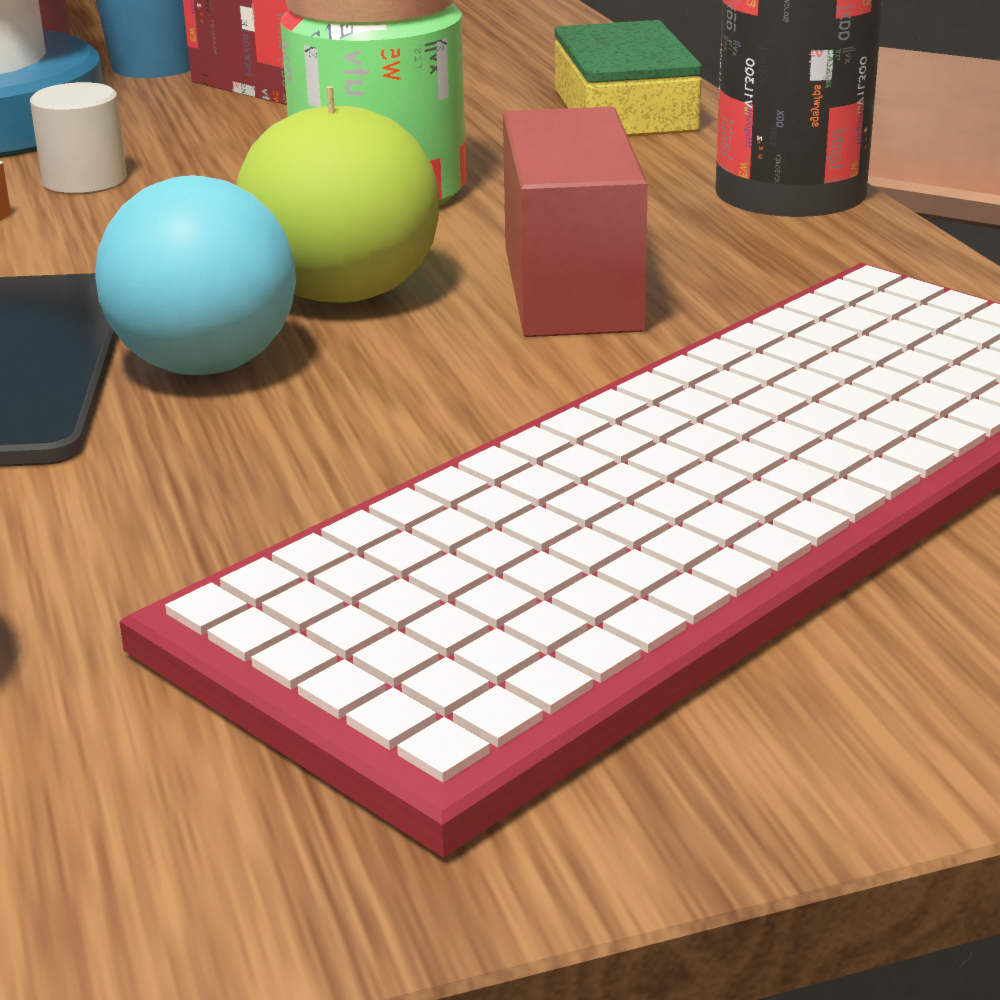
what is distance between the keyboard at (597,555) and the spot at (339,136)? 0.247 m or so.
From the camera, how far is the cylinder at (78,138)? The cylinder at (78,138) sits about 0.842 m away.
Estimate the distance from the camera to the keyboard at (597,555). Roughly 0.523 m.
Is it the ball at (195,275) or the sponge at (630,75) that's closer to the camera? The ball is closest.
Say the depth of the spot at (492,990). Looks like 0.400 m.
